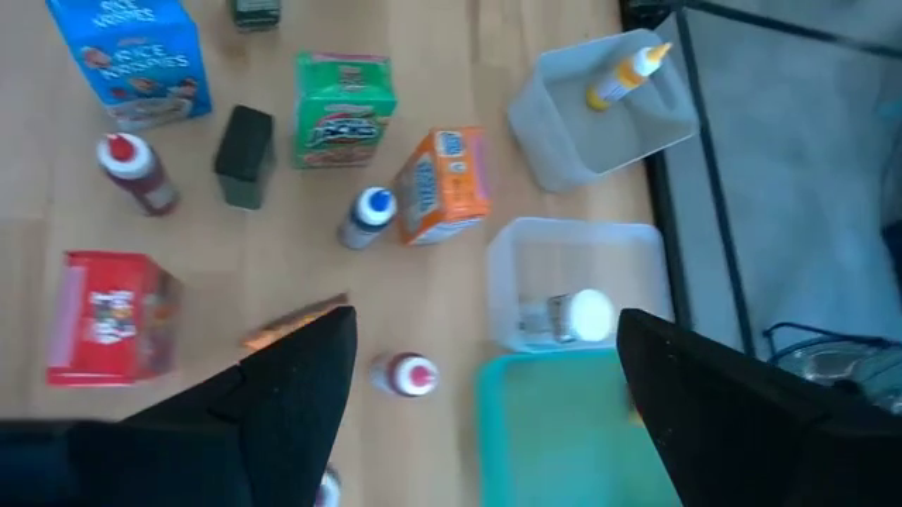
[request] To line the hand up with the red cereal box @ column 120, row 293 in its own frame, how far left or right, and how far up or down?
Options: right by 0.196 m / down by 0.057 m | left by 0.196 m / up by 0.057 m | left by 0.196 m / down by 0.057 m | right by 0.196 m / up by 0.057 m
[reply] left by 0.196 m / down by 0.057 m
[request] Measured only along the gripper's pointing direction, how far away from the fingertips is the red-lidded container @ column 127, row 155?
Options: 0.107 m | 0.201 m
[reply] 0.201 m
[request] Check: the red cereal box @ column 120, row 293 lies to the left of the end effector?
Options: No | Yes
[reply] Yes
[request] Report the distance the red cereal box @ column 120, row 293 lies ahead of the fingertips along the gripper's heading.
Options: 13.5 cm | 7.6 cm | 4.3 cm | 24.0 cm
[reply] 13.5 cm
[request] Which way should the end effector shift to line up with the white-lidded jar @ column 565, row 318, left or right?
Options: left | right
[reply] right
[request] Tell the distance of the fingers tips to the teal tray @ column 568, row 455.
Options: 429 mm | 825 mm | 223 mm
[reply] 429 mm
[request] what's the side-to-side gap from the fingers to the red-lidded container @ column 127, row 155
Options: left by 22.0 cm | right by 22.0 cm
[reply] left by 22.0 cm
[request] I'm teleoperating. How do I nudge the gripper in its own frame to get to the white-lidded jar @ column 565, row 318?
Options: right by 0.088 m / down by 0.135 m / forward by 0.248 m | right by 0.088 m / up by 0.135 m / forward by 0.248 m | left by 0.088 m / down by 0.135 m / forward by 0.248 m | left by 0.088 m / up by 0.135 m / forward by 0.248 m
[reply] right by 0.088 m / down by 0.135 m / forward by 0.248 m
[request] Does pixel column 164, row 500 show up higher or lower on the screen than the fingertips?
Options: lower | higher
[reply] lower
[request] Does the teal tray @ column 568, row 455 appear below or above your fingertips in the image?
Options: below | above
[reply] below
